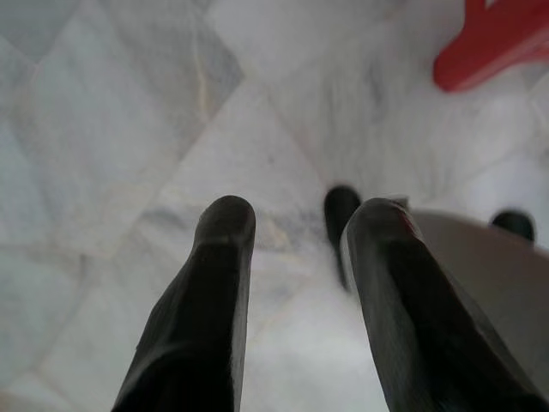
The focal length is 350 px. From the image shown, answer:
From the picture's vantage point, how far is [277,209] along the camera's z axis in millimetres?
640

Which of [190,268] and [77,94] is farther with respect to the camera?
[77,94]

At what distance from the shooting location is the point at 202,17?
2.040ft

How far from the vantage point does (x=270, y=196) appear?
63.9 centimetres

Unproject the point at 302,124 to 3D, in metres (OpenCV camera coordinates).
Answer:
(0.043, -0.144, 0.622)

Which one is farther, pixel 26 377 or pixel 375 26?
pixel 26 377

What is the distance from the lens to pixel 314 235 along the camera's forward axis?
63.7 centimetres

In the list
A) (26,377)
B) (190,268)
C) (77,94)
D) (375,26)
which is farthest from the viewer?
(26,377)

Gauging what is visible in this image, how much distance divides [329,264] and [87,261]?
0.478 meters

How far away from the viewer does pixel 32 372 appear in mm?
761

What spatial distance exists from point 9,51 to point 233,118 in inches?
18.06

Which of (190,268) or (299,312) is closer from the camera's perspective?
(190,268)

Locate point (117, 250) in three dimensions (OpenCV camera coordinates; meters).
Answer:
(-0.315, 0.089, 0.682)

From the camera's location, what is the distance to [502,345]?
6.1 cm

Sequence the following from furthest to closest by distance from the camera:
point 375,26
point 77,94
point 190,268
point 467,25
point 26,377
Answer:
point 26,377
point 77,94
point 375,26
point 467,25
point 190,268

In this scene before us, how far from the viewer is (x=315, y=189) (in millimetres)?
631

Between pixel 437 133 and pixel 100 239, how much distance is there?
2.171 ft

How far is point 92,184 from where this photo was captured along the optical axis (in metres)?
0.673

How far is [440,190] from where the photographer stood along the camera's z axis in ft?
2.012

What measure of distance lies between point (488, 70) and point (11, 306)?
3.252 ft

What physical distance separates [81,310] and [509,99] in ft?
2.950

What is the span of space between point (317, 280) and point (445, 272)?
588 millimetres

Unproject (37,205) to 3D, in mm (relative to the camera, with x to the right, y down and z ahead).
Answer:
(-481, 2, 690)
